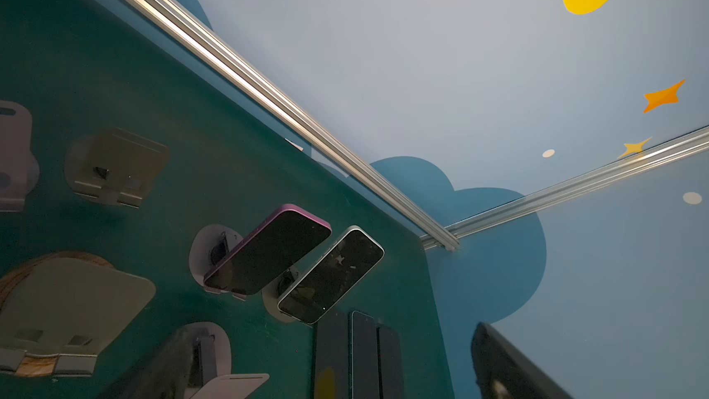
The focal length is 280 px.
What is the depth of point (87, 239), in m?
0.276
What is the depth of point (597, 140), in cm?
60.6
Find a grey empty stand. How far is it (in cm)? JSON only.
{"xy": [116, 168], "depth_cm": 26.0}
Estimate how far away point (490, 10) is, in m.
0.402
